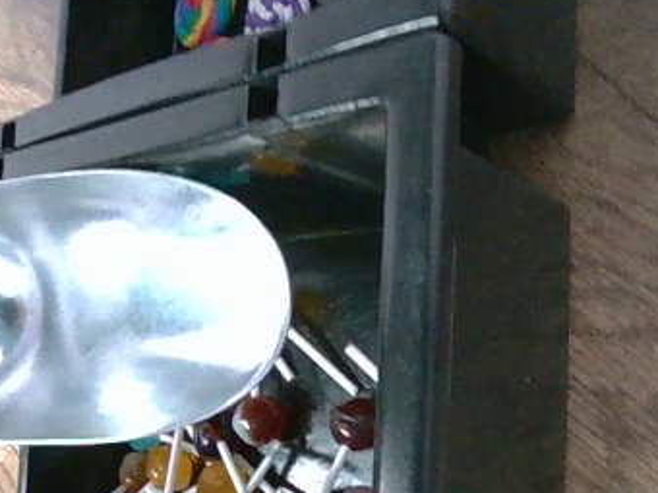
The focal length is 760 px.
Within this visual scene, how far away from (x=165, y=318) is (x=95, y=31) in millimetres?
134

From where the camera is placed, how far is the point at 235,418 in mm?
215

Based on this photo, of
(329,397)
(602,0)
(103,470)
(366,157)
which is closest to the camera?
(366,157)

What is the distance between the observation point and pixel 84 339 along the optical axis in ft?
0.551

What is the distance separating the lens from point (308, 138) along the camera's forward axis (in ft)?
0.442

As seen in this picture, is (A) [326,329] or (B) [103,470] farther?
(B) [103,470]

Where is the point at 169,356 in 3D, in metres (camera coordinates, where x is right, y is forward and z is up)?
(-0.034, 0.159, -0.024)

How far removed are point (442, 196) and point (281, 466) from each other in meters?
0.126

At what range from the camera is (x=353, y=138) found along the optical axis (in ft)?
0.437

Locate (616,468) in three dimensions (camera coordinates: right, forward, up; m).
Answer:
(0.062, 0.163, -0.048)

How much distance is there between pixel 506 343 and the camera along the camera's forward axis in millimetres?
131

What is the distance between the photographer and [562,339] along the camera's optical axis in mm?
158

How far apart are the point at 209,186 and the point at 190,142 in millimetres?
25

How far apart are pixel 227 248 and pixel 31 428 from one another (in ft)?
0.200

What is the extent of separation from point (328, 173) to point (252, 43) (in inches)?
1.20

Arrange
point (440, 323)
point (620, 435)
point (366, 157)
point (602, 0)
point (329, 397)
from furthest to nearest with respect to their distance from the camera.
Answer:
point (329, 397)
point (602, 0)
point (620, 435)
point (366, 157)
point (440, 323)

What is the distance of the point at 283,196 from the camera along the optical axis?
17.6cm

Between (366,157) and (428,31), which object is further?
(366,157)

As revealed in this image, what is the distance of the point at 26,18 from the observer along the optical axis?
0.356 m

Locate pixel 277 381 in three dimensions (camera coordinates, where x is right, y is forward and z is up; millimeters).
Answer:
(-15, 217, -39)

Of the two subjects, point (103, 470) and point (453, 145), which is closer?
point (453, 145)

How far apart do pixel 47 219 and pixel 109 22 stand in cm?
11.5

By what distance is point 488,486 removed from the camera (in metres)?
0.122
